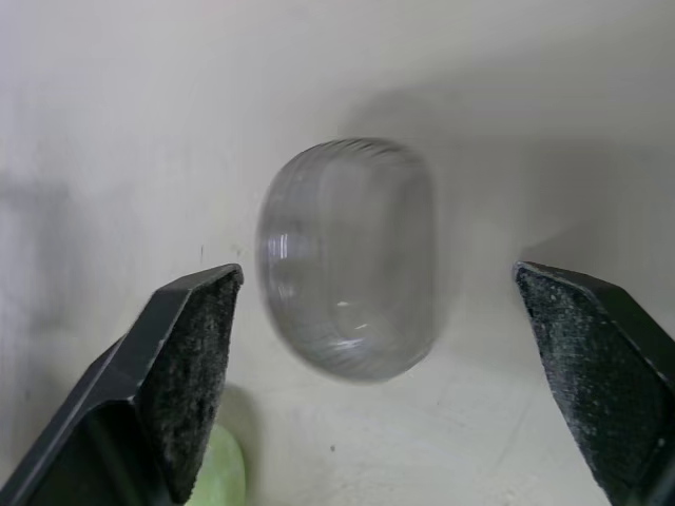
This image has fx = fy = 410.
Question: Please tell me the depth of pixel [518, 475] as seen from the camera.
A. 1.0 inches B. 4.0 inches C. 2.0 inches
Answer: B

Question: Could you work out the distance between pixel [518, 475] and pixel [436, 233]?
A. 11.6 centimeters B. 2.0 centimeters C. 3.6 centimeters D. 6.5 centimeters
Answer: D

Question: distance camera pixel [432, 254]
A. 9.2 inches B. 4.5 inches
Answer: B

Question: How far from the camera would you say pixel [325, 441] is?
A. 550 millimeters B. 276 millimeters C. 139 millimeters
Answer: C

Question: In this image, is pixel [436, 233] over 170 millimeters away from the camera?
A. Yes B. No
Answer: B

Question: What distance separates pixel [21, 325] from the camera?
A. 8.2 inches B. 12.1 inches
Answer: B

